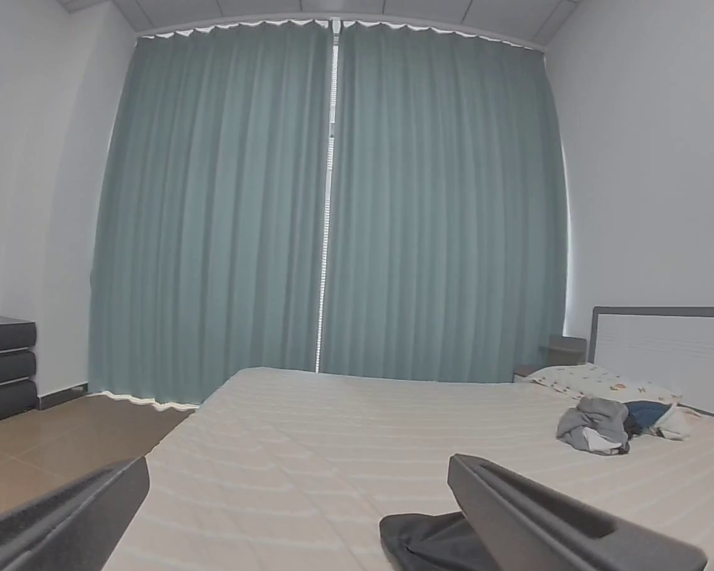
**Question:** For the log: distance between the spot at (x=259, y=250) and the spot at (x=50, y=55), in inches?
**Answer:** Straight line: 86.5 in.

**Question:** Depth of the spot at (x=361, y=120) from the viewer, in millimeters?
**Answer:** 2074 mm or so.

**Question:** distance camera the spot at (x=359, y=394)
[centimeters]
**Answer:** It's about 130.9 cm away.

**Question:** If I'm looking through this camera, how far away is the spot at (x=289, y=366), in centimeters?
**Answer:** Close to 194.0 cm.

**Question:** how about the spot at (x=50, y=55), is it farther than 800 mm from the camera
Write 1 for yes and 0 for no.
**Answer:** 1

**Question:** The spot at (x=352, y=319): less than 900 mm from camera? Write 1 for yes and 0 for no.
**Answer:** 0

